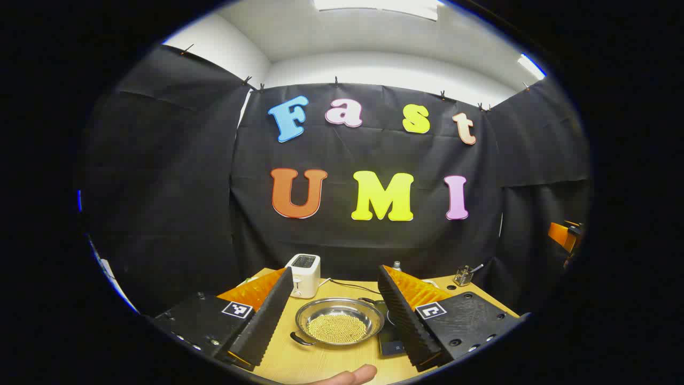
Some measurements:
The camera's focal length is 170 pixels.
- How far from the pot at (x=339, y=320) is the point at (x=422, y=277) (cm)?
- 65.8 cm.
- What is the depth value of the pot at (x=339, y=320) (cm)?
- 42.3 cm.
- What's the camera's distance to the point at (x=364, y=139) (cm)?
- 93.5 cm.
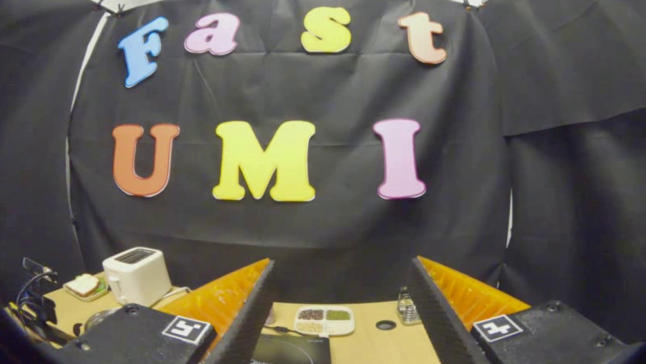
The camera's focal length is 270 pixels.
- How far from the small sectioned dish at (x=325, y=320) is the toaster at (x=137, y=275) (cm)?
- 53.1 cm.
- What is the depth value of the toaster at (x=137, y=275) (cm)?
- 55.3 cm.
- What's the camera's distance to the point at (x=348, y=0) (cm)?
- 86.9 cm.
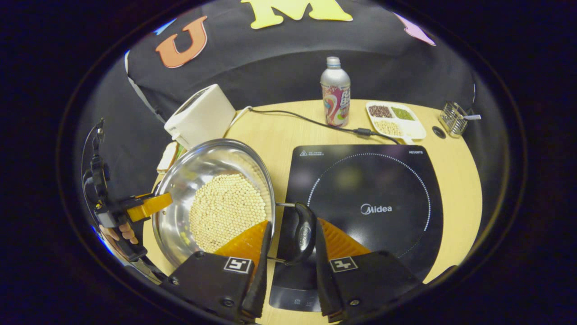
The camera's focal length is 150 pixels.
- How far from the bottle at (x=335, y=92) is the black induction cooktop at (x=367, y=198) (cm)?
- 22.8 cm.
- What is the depth value of the black induction cooktop at (x=367, y=198) (cm)?
- 17.7 cm.
- What's the camera's distance to the bottle at (x=335, y=92) (cm)?
- 24.5 cm.
